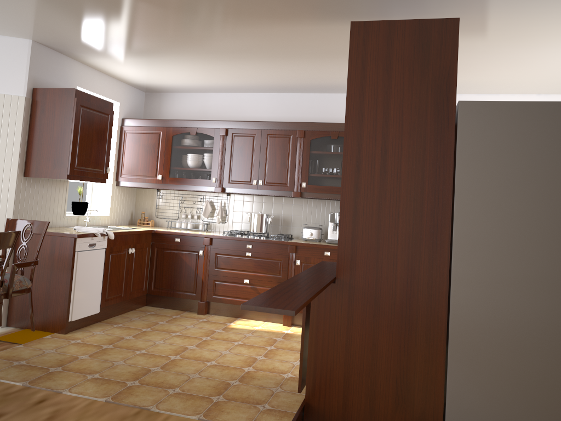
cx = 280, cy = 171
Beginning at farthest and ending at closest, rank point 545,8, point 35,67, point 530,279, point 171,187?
1. point 171,187
2. point 35,67
3. point 545,8
4. point 530,279

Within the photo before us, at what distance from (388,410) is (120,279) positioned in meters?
3.03

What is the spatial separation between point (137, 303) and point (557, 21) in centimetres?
442

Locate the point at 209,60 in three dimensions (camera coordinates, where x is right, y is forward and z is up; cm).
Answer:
(-66, 446, 102)

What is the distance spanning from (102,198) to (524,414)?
4.53 meters

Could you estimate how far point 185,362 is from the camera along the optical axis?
344 centimetres

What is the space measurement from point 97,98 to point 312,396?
126 inches

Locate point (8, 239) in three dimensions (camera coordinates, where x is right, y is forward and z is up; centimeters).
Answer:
(-134, 238, -33)

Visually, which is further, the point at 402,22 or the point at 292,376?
the point at 292,376

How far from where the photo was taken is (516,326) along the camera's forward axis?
232 cm

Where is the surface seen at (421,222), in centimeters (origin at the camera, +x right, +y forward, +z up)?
(72, 248, -26)

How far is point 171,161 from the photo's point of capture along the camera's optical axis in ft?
17.5

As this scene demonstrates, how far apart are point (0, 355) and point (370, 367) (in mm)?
2548

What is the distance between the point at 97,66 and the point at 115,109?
0.68m

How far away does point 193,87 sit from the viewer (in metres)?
5.56

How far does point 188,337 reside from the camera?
4.07m

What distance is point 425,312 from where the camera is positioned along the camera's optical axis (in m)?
2.43

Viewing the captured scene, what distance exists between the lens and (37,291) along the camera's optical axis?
13.2ft

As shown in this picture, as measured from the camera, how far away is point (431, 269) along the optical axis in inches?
96.2

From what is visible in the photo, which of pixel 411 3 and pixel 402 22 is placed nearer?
pixel 402 22

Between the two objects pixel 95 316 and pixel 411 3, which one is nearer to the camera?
pixel 411 3

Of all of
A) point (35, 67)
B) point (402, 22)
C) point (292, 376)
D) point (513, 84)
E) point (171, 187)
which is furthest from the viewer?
point (171, 187)

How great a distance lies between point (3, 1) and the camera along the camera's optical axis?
3.38m
